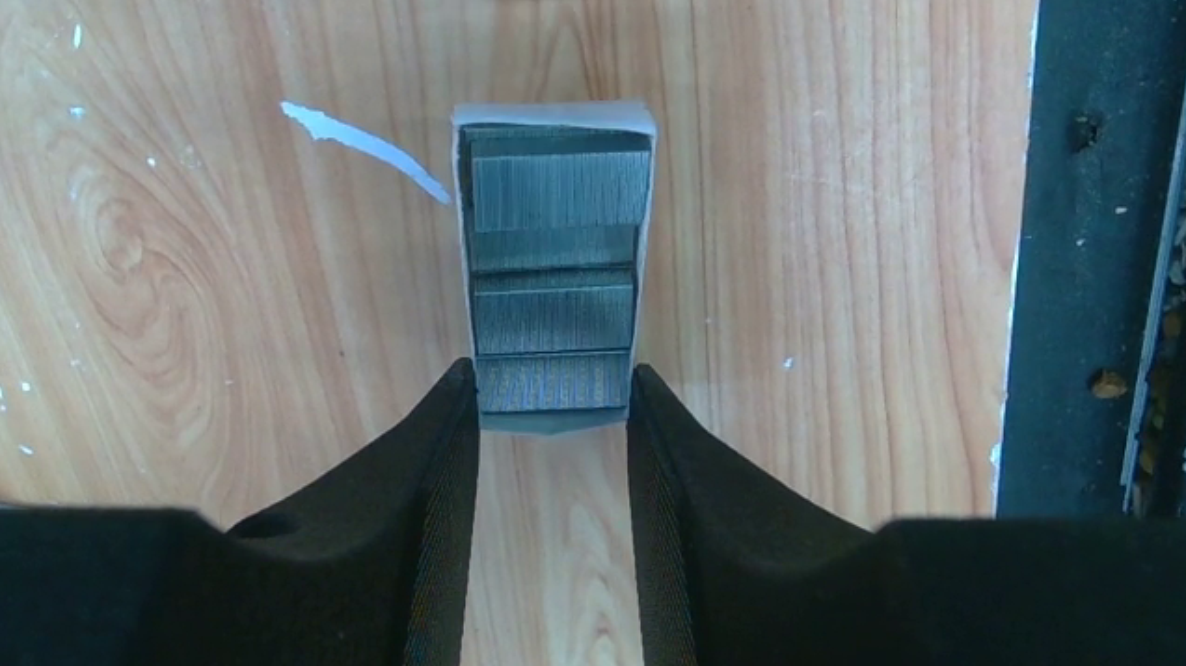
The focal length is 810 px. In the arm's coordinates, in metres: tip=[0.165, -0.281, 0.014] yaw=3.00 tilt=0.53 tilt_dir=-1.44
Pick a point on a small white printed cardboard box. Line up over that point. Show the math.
Small white printed cardboard box: pixel (552, 160)
Where the gripper would land: (554, 372)
Gap right in the picture ≈ 0.003 m
Gap up in the picture ≈ 0.045 m
Picture right, in the arm's axes = (cos(yaw), sin(yaw)) = (cos(3.00), sin(3.00)) = (-0.990, 0.141)
Picture up, in the arm's axes = (-sin(yaw), cos(yaw)) = (-0.141, -0.990)
Move = gap right × picture right + gap up × picture up = 0.003 × (-0.990, 0.141) + 0.045 × (-0.141, -0.990) = (-0.009, -0.044) m
Target = tip + move = (0.165, -0.281) + (-0.009, -0.044) = (0.156, -0.325) m
Distance to move = √((-0.009)² + (-0.044)²) = 0.045 m
Lined up already (within 0.02 m)? 0.045 ≥ 0.02, so no
